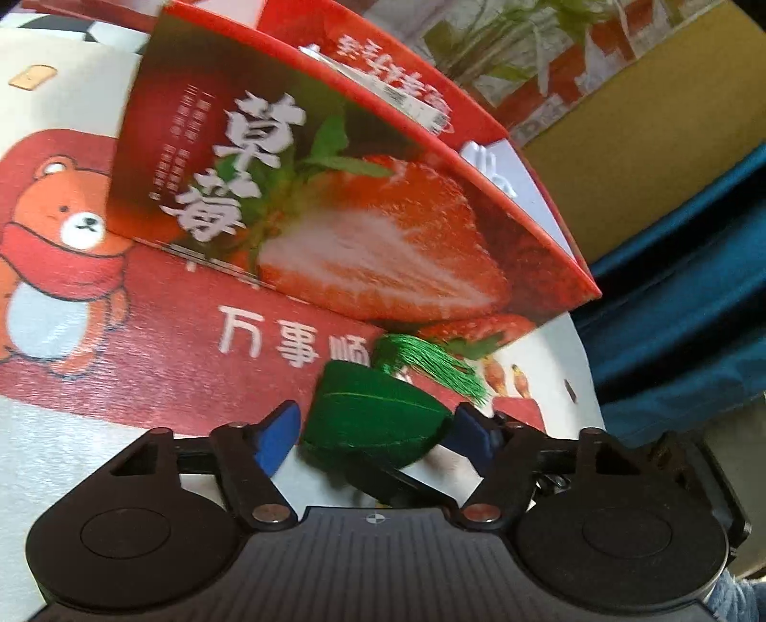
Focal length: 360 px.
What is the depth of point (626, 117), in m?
0.478
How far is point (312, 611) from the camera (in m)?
0.037
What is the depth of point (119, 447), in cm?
11.5
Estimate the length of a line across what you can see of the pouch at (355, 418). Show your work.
Physical size ≈ 6.7 cm
Opposite edges: (311, 404), (436, 444)
Apparent size = √((436 − 311)² + (444 − 404)²) = 131 px
